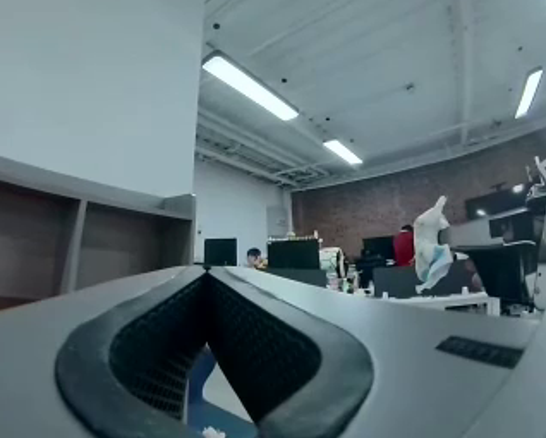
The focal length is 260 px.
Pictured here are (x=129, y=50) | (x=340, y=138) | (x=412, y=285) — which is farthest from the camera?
(x=340, y=138)

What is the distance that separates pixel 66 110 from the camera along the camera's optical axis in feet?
1.352

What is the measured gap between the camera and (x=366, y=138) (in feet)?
13.485

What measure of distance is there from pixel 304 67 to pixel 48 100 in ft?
7.924

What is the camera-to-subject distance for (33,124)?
0.355 metres

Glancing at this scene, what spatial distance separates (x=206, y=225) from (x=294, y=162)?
6.249ft

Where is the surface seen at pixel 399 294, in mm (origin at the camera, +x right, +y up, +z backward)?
(993, -619, -2106)

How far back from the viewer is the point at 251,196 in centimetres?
503.9

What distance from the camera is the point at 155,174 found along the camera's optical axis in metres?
0.623

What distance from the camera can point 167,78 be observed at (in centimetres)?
66.1

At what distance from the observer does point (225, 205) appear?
448.3 cm

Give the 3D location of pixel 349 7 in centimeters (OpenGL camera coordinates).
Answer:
(69.3, 154.4, -157.8)

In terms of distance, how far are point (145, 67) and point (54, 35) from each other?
27.7 centimetres

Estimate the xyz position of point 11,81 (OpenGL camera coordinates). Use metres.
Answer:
(-0.526, 0.246, -0.298)

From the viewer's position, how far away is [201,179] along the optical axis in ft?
13.379

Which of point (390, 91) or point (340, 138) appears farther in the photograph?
point (340, 138)

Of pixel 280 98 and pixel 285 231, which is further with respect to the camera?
pixel 285 231

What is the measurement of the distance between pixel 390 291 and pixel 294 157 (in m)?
2.985

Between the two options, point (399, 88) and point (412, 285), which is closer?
point (412, 285)

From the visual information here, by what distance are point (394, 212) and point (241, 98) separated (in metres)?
3.529

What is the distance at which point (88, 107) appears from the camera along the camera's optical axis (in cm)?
45.6

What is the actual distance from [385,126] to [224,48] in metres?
2.812

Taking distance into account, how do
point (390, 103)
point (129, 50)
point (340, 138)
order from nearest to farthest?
1. point (129, 50)
2. point (390, 103)
3. point (340, 138)
